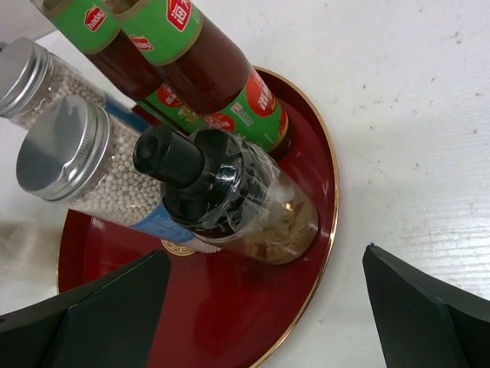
(1) Along the tool's pointing axis, how far past the tip is the dark-lidded jar seen at (226, 190) (millimetres)? Return JSON.
Solution: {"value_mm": 36}
(2) Along the tool's pointing axis, how far past the tip is the red tray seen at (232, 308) (millimetres)? Return JSON.
Solution: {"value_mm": 35}
(3) If the jaws kept going straight ahead, would they pass within 10 mm of the dark-lidded jar seen at (226, 190)? Return JSON.
Solution: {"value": false}
